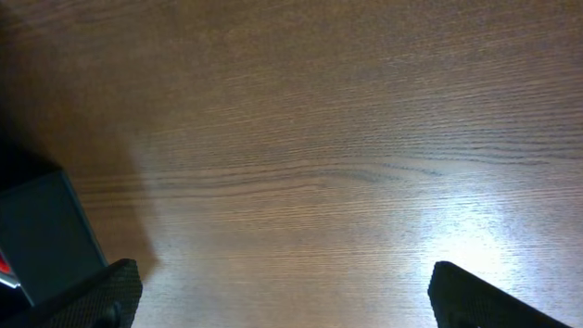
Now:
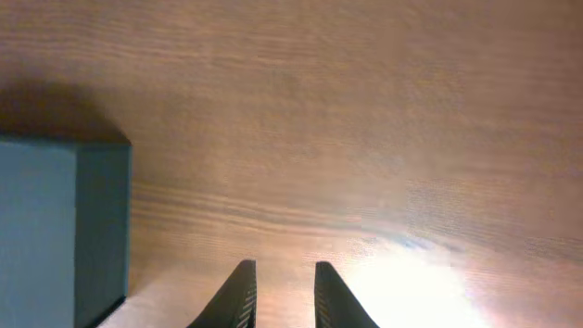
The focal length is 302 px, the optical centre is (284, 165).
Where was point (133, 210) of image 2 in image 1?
[80, 205]
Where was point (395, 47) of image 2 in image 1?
out of view
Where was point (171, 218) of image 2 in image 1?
[116, 205]
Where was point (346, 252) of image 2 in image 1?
[303, 204]
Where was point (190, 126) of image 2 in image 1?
[91, 105]
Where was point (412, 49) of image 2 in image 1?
out of view
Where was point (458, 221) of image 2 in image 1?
[435, 139]
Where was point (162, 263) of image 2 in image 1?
[128, 249]
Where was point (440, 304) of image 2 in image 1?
[431, 240]
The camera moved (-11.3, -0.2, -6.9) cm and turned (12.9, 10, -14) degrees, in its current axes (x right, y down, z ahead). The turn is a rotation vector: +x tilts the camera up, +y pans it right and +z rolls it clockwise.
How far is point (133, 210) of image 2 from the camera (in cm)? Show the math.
Match in image 1: (80, 205)
Lens distortion: small
Without the rotation = (80, 205) rotated by (-12.9, -10, 14) degrees = (-33, 219)
Parallax in x = -33 - 133 = -166 px
Pixels from centre = -33 - 284 = -317 px
Depth = (focal length * move right - pixels from centre * move ahead) / parallax = (302 * (-11.3) - (-317) * (-6.9)) / (-166) = (-3412.6 - 2187.3) / (-166) = -5599.9 / (-166) = 33.7 cm
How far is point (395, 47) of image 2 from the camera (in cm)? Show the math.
Match in image 1: out of view, so can't triangulate
Depth ≈ 30.3 cm
